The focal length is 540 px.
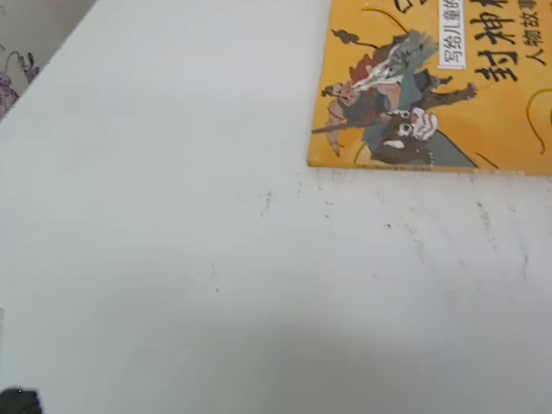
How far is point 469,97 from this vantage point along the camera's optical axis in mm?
256

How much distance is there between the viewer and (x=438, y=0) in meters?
0.291

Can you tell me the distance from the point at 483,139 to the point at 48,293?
201mm

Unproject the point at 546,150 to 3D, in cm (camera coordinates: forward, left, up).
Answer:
(23.3, -12.0, 2.4)

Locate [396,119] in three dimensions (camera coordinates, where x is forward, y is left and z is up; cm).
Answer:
(25.8, -5.9, 4.1)

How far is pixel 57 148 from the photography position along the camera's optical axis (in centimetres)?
29.7

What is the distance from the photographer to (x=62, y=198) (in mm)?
277

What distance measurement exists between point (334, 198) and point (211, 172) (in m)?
0.063

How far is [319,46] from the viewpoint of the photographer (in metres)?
0.307

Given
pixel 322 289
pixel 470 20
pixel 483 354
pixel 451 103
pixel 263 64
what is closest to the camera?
pixel 483 354

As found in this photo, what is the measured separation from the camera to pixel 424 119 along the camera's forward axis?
25.4cm

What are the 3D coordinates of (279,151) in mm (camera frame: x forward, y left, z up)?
(268, -2, 27)

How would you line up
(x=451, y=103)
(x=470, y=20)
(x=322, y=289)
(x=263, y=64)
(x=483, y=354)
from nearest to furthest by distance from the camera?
(x=483, y=354)
(x=322, y=289)
(x=451, y=103)
(x=470, y=20)
(x=263, y=64)

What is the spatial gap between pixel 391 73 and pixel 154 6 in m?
0.180

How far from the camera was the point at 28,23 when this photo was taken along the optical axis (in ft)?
1.299

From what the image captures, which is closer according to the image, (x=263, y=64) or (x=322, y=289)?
(x=322, y=289)

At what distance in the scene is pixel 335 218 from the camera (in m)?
0.240

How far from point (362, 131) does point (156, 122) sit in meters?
0.112

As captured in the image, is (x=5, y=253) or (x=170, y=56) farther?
(x=170, y=56)

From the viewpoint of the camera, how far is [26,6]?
391mm

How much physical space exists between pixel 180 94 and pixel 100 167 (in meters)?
0.058

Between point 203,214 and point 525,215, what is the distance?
0.457 ft

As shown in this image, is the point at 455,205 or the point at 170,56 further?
the point at 170,56
